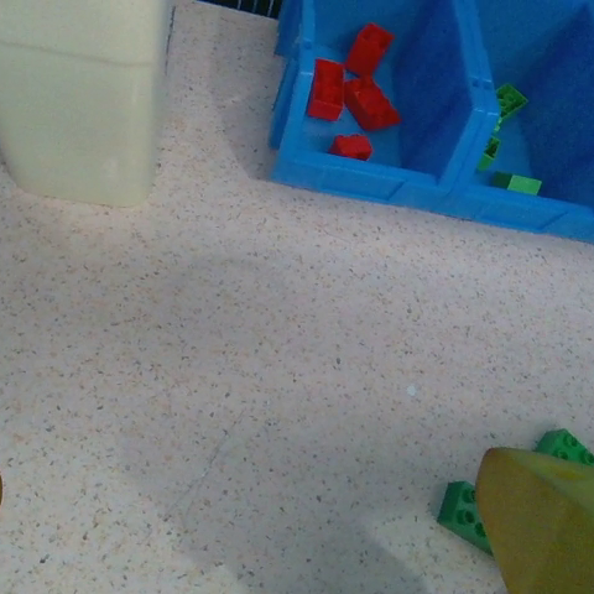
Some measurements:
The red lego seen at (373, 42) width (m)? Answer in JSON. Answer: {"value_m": 0.033}
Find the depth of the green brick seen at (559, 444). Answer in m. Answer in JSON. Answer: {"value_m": 0.366}
